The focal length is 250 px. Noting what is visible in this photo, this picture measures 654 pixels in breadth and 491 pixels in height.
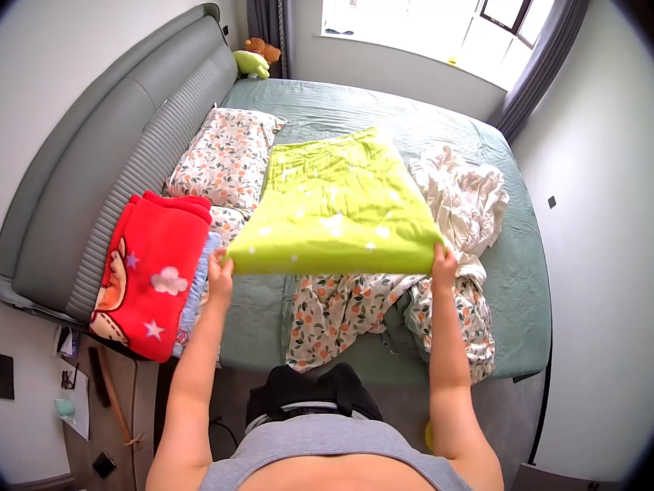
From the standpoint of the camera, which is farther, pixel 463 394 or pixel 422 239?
pixel 422 239

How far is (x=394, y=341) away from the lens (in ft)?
2.965

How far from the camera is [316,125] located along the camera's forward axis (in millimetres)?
1348

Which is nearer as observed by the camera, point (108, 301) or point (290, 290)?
point (108, 301)

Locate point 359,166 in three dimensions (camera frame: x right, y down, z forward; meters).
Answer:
(0.102, -0.243, 0.749)

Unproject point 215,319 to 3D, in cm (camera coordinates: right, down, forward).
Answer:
(-21.5, 14.4, 43.9)

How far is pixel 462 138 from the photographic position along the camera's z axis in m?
1.514

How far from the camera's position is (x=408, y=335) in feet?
2.832

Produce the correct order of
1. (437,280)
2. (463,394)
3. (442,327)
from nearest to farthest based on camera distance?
(463,394)
(442,327)
(437,280)

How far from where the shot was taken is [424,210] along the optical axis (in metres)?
0.601

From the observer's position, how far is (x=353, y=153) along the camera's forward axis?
80.0 centimetres

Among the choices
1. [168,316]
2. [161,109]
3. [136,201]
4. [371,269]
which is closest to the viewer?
[371,269]

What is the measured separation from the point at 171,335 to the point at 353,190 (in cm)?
71.3

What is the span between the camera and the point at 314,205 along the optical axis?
663mm

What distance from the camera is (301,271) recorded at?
547mm

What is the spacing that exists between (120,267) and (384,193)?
2.871 ft

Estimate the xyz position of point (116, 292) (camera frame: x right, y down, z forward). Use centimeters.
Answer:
(-69.3, 15.6, 60.6)

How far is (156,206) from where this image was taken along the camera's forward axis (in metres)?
0.748

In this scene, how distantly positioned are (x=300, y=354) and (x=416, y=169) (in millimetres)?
1025

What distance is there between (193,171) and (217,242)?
0.408 metres

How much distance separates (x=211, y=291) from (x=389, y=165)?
1.967 ft

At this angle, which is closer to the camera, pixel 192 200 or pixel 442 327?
pixel 442 327

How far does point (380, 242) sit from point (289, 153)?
58.1 cm
